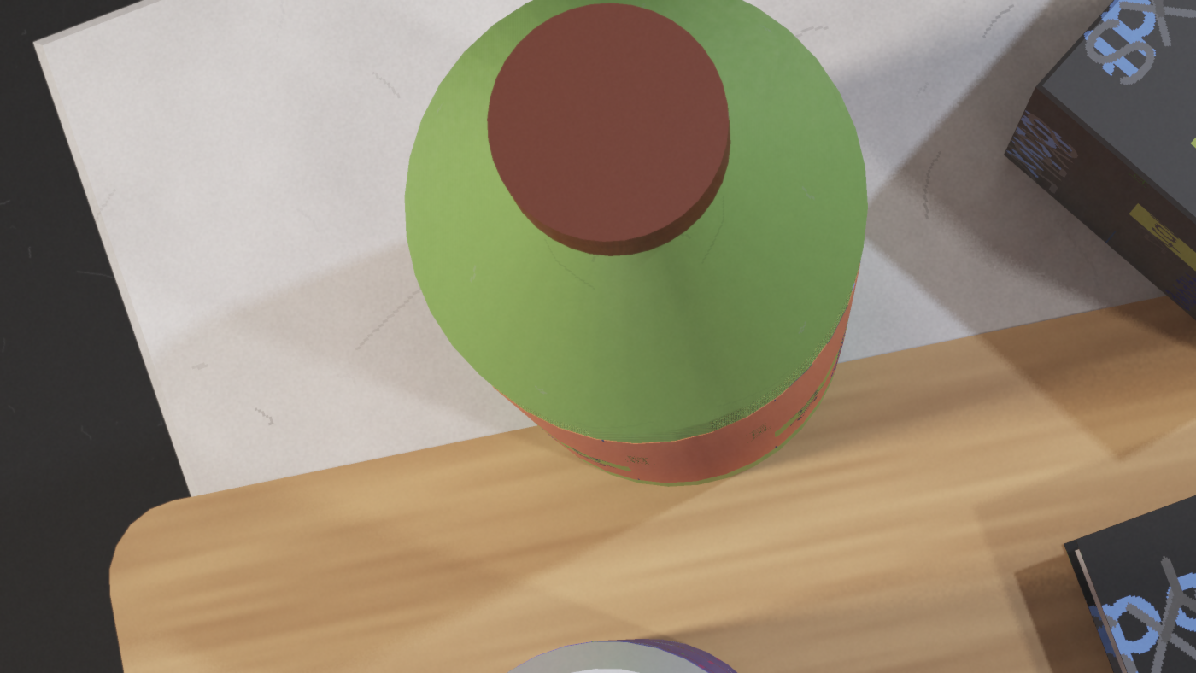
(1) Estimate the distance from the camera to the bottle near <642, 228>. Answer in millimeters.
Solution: around 333 millimeters
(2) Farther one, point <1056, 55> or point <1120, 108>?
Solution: point <1056, 55>
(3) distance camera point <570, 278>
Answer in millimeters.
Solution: around 363 millimeters
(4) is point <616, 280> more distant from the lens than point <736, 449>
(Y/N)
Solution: N
